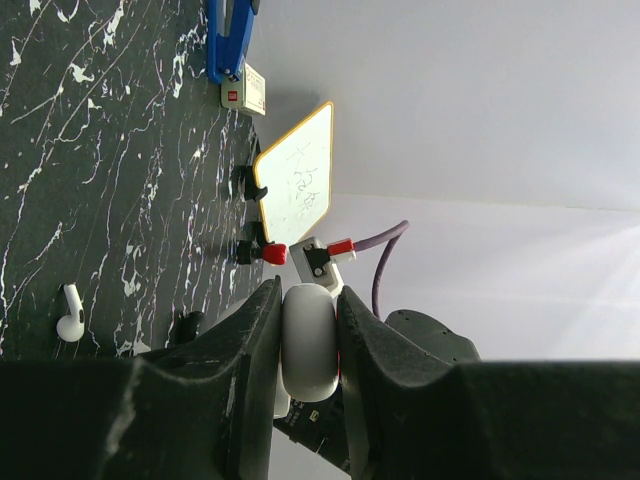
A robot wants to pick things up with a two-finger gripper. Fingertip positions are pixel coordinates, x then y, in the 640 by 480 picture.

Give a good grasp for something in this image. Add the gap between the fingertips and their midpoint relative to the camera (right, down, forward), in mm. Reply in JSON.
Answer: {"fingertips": [[54, 383], [77, 245]], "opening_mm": 79, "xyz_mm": [-144, 41, 226]}

